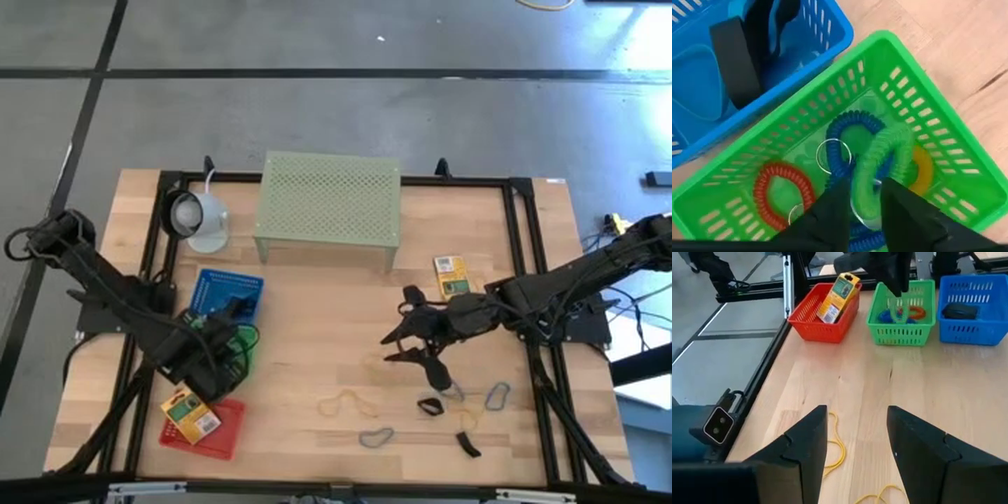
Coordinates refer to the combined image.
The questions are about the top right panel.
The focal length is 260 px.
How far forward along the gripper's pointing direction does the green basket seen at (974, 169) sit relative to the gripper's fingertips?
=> 1.3 inches.
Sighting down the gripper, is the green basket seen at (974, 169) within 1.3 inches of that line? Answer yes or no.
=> No.
